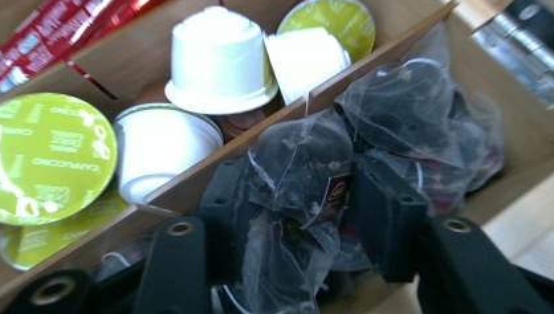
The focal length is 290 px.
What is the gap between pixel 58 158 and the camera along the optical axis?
110 millimetres

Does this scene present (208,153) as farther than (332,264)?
Yes

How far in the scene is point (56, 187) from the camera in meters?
0.11

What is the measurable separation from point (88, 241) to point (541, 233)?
143 millimetres

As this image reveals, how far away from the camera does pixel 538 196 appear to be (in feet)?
0.29

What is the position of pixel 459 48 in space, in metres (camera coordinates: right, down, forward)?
(0.074, -0.044, 0.116)

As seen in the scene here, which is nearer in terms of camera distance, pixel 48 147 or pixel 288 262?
pixel 288 262

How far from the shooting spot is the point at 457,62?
0.12 meters

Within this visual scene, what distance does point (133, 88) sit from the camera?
0.14 m

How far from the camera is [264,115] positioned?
12.8 centimetres

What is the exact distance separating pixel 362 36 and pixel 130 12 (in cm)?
10.8

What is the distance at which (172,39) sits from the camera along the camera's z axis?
0.12m

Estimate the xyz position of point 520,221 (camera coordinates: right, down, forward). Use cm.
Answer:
(7.4, 2.0, 8.8)

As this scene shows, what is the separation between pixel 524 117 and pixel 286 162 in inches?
3.80

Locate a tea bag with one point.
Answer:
(300,176)

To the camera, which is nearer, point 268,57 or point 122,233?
point 122,233

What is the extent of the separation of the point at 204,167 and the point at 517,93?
0.12 m

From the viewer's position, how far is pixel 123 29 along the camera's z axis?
4.65 inches
